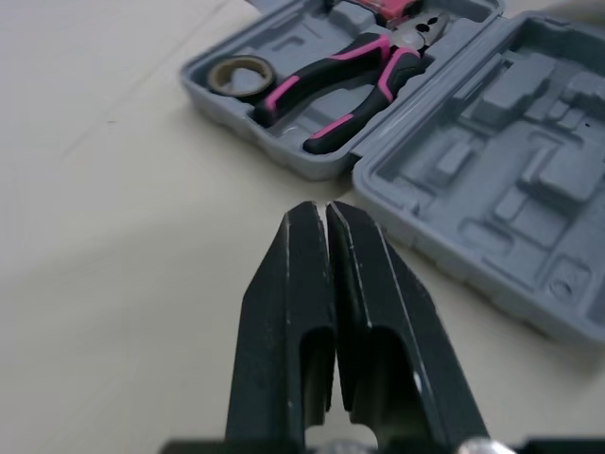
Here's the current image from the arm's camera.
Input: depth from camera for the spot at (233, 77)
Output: 21.8cm
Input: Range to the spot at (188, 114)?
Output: 22.8cm
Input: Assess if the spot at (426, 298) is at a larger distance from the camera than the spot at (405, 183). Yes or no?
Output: no
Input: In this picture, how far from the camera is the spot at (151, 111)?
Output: 23.4cm
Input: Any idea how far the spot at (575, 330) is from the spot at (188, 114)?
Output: 22.0cm
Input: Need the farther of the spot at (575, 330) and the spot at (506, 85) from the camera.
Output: the spot at (506, 85)
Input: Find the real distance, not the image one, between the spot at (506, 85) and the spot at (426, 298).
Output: 19.2cm
